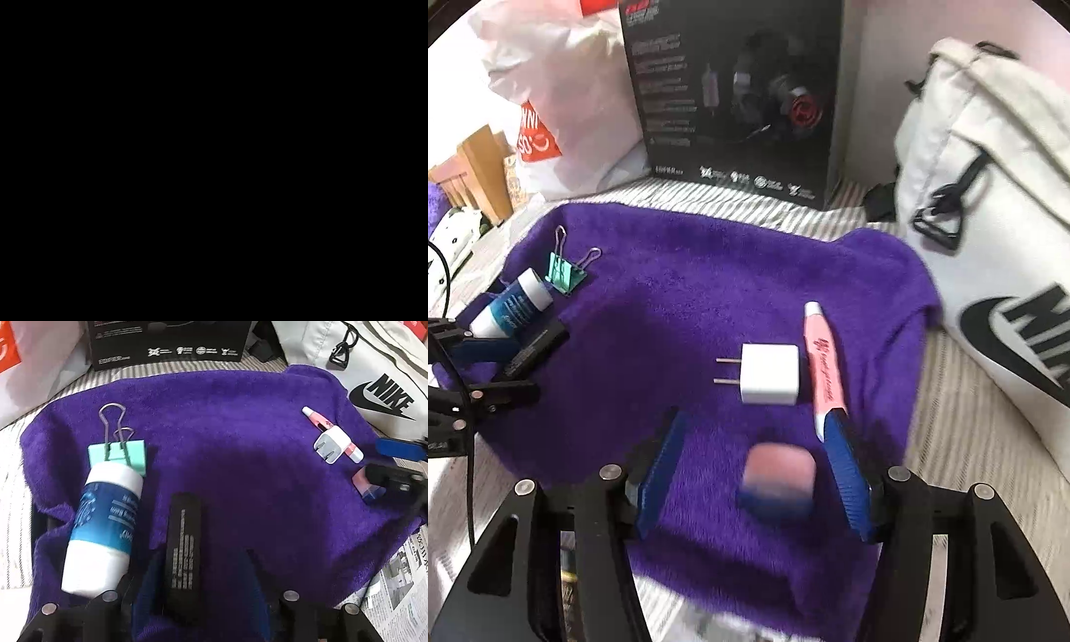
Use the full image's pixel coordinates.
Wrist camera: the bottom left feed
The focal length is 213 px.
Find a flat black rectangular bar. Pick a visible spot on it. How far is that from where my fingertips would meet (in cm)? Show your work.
Where the fingertips would meet: pixel (200, 556), depth ≈ 13.1 cm
Flat black rectangular bar: pixel (184, 555), depth ≈ 11.9 cm
Forward = object depth - fingertip depth = 11.9 - 13.1 = -1.2 cm
Right of the fingertips ≈ -0.9 cm
Down from the fingertips ≈ -0.4 cm
Straight-line distance = √(forward² + right² + down²) = √((-1.2)² + (-0.9)² + (-0.4)²) = 1.6 cm
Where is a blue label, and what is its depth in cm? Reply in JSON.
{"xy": [101, 527], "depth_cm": 9.6}
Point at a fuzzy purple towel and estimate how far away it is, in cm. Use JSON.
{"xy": [221, 427], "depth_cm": 18.3}
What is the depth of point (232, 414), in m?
0.192
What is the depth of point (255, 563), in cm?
10.2
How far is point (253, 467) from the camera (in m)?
0.166
